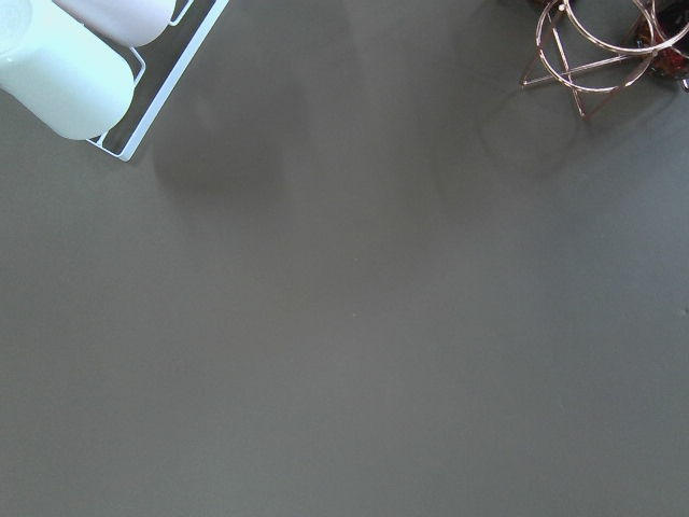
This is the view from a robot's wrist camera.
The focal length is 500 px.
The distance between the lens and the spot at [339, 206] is 0.44 m.
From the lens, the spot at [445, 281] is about 0.42 m away.
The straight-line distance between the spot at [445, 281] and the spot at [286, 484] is 0.21 m.
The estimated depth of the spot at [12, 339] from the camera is 0.45 m.
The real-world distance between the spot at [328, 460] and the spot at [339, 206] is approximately 0.21 m.
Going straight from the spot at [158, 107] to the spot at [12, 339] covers 0.25 m.
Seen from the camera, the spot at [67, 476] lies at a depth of 0.43 m.
